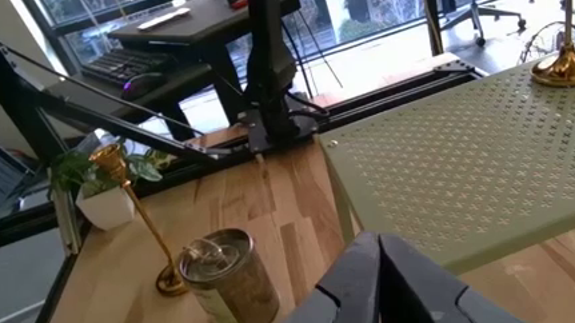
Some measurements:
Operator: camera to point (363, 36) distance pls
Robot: 3661 mm
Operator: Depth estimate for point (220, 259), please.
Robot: 439 mm
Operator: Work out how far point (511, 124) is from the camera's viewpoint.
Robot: 360 mm
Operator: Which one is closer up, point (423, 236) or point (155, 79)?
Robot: Point (423, 236)
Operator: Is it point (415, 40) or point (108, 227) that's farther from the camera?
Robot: Point (415, 40)
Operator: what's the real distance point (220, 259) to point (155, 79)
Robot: 823 mm
